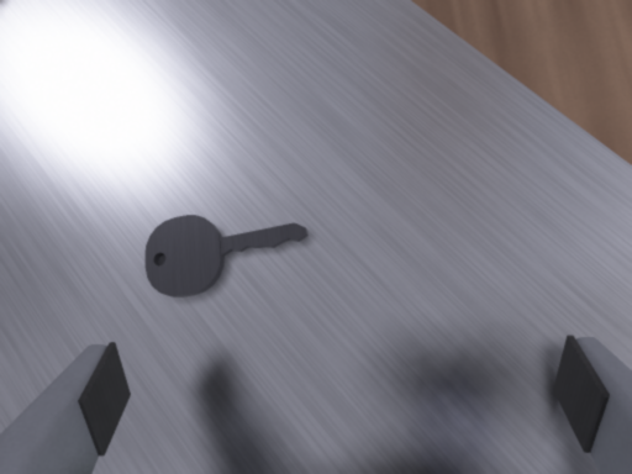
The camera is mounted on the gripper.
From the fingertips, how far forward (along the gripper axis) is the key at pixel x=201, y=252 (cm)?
Close to 3.9 centimeters.

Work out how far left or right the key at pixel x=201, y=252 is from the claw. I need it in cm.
I'd say 3.9 centimeters to the left.

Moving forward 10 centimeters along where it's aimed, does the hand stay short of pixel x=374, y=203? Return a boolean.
false

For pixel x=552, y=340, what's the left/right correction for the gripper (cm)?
Maybe 5.3 centimeters to the right.

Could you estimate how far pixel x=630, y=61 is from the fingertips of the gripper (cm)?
Around 11.2 centimeters to pixel x=630, y=61.

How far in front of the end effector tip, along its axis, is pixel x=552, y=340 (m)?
0.010 meters ahead.

